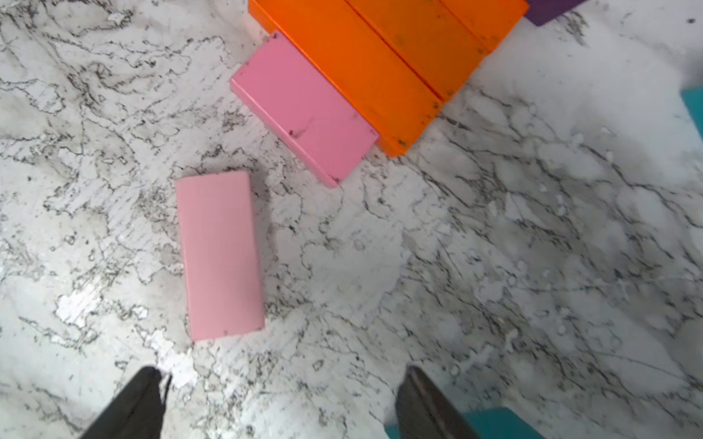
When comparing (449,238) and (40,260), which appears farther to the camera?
(449,238)

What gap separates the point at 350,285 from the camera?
179 millimetres

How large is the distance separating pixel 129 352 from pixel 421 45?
0.173 meters

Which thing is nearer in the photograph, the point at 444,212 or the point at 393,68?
the point at 393,68

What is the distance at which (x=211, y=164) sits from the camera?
159mm

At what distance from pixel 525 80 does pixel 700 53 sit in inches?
3.98

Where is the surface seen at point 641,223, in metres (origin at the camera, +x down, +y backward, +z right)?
(0.000, -0.219, 0.139)

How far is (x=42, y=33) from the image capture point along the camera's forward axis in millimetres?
136

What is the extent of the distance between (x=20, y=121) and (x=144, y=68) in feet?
0.177

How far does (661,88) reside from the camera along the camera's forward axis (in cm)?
22.1

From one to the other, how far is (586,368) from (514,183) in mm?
88

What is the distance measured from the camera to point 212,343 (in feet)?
0.534

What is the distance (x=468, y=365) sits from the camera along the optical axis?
19.5cm

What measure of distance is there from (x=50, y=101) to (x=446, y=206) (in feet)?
0.587

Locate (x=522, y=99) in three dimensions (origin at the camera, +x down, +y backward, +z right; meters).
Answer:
(-0.055, -0.199, 0.080)

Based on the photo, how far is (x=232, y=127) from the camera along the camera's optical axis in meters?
0.161

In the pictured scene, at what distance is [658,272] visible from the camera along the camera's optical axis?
0.729 feet

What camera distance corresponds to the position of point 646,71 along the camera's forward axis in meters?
0.219

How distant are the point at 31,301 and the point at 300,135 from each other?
12.6 cm

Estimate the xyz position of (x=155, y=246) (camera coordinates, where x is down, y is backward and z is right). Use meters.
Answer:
(0.011, -0.154, -0.083)

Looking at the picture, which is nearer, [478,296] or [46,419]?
[46,419]
